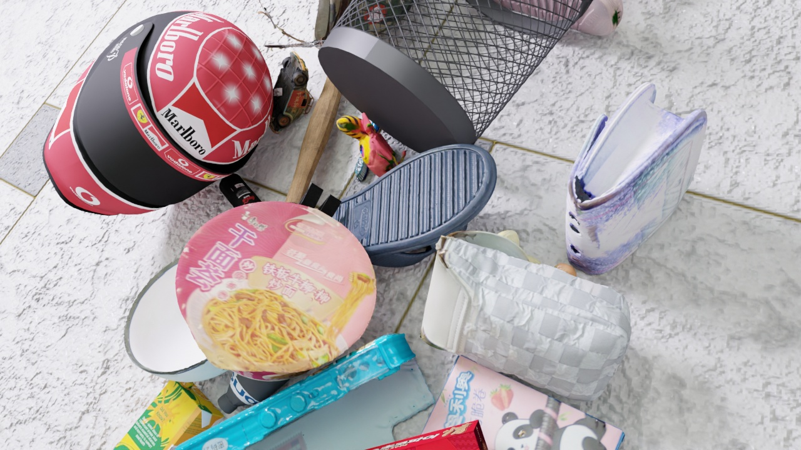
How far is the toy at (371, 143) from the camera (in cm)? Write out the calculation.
Opposite edges: (356, 116), (379, 177)
Physical size: about 7.4 cm
Size in the image = sqrt((379 - 356)^2 + (177 - 116)^2) = 65 px
Focal length: about 570 px
Depth = focal length * physical size / size in the image = 570 * 7.4 / 65 = 64.9 cm
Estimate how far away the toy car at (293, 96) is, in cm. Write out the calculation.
Opposite edges: (292, 51), (285, 127)
Physical size: about 10.2 cm
Size in the image = sqrt((292 - 285)^2 + (127 - 51)^2) = 76 px
Depth = focal length * physical size / size in the image = 570 * 10.2 / 76 = 76.5 cm
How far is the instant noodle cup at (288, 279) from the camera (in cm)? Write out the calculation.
Opposite edges: (175, 289), (375, 289)
Physical size: about 19.0 cm
Size in the image = 375 - 175 = 200 px
Depth = focal length * physical size / size in the image = 570 * 19.0 / 200 = 54.1 cm
